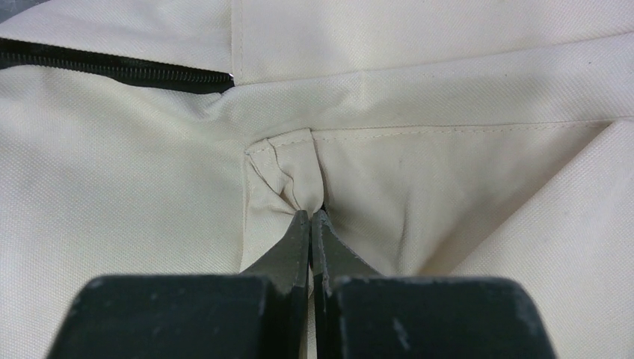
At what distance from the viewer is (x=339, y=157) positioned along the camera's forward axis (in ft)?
0.49

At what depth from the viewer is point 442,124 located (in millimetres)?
146

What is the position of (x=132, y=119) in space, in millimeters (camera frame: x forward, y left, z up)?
(145, 82, 28)

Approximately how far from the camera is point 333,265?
0.09 metres

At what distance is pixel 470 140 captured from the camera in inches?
5.73

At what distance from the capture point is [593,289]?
124 millimetres

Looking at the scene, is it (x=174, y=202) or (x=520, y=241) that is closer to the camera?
(x=520, y=241)

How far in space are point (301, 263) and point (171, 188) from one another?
0.09 m

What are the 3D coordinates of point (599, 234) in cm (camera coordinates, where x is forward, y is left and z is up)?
(12.4, -11.0, -2.1)

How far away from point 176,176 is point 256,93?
0.05 meters

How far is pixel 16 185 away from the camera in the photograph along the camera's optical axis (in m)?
0.14

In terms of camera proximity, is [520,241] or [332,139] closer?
[520,241]

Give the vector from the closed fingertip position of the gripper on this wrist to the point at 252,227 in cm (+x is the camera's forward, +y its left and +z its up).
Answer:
(0.1, 2.8, -0.5)

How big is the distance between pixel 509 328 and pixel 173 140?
0.15 m

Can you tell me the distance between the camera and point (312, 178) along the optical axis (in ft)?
0.48

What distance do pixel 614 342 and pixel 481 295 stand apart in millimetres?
142

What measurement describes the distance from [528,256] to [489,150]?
0.05 meters

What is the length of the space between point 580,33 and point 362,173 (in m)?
0.11

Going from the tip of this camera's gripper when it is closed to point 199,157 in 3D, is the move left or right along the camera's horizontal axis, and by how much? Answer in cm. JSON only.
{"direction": "left", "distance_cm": 5.3}

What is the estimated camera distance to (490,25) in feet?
0.46

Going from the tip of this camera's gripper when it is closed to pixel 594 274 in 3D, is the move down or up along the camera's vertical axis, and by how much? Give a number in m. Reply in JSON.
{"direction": "down", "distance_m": 0.020}

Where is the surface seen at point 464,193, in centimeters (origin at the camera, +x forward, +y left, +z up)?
(14.5, -6.7, -0.6)

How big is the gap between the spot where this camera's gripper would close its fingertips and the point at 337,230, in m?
0.01

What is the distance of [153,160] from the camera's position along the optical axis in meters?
0.15
